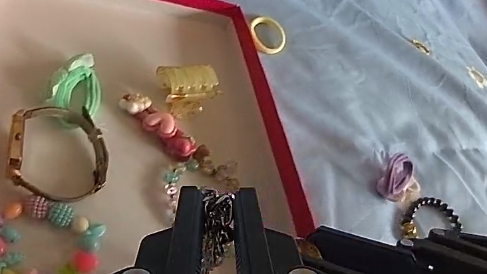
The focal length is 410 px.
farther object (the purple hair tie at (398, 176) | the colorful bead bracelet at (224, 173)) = purple hair tie
